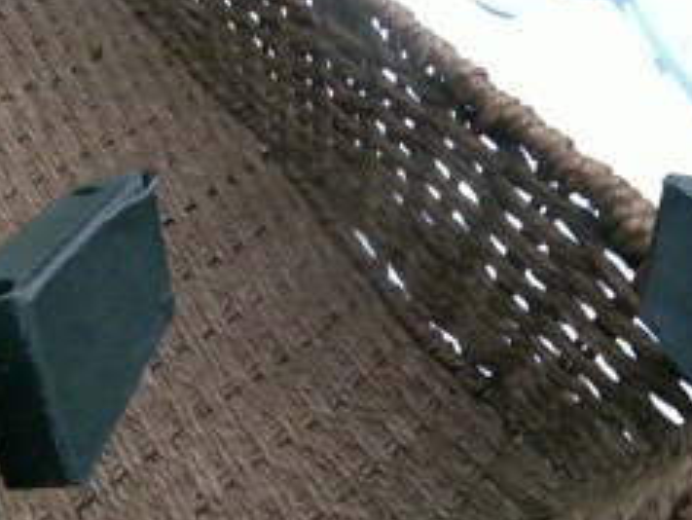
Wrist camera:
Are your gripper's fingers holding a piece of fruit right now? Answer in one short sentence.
No, there is no fruit between my gripper's fingers.
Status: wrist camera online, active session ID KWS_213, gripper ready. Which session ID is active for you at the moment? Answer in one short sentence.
The active session ID is KWS_213.
Check which of the basket near (191, 401) and pixel (471, 97) is farther from the camera.
the basket near (191, 401)
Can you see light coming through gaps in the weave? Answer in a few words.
Yes, through many gaps.
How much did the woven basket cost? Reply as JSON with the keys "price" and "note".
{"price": null, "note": "The price can't be told from the photo."}
